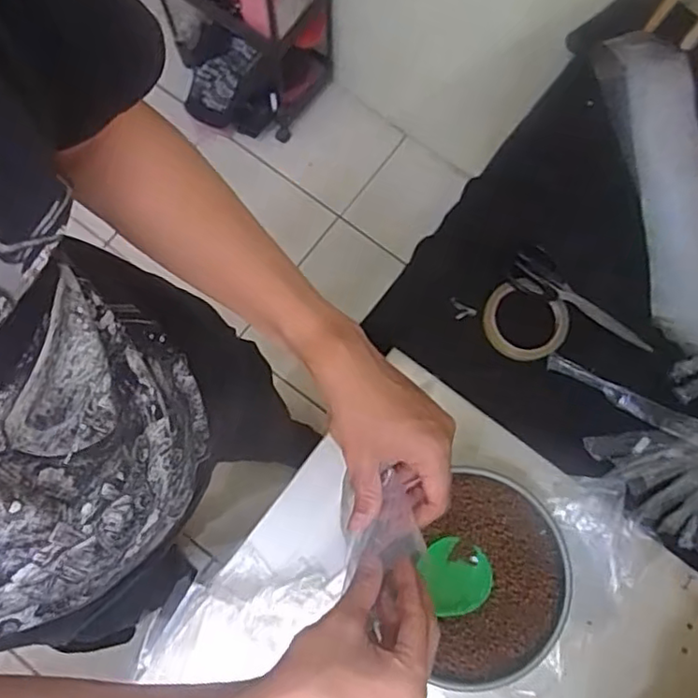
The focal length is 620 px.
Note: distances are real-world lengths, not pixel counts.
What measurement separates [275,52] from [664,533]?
1091mm

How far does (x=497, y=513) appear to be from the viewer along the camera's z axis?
60.6 cm

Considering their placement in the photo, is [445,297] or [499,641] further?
[445,297]

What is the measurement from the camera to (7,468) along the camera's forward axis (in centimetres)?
29.8

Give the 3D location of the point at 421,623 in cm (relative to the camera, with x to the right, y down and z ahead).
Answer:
(4.6, 17.4, 39.2)

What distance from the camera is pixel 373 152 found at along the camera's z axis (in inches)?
58.06

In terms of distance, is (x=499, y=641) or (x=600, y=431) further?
(x=600, y=431)

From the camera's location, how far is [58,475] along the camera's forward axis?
0.326 meters

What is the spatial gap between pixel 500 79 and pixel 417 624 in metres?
1.129

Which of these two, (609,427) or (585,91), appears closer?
(609,427)

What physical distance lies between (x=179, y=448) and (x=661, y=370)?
1.814 ft

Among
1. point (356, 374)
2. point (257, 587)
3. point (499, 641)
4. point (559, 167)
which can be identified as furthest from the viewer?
point (559, 167)

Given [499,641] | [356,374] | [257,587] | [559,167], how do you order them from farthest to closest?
[559,167] > [257,587] > [499,641] > [356,374]

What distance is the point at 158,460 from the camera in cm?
41.6

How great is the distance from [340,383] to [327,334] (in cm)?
3.4

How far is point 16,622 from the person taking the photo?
14.77 inches

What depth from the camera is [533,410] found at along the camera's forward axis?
2.317 ft

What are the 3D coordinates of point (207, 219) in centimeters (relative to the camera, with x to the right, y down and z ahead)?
(-9.3, -8.5, 40.6)

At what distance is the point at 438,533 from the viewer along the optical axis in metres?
0.626

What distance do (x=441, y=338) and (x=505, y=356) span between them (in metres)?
0.078

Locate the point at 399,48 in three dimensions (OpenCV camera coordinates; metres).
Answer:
(0.103, -0.608, 1.251)

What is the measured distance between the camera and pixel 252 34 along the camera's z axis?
1.249 meters

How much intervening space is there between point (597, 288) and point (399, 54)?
787 millimetres
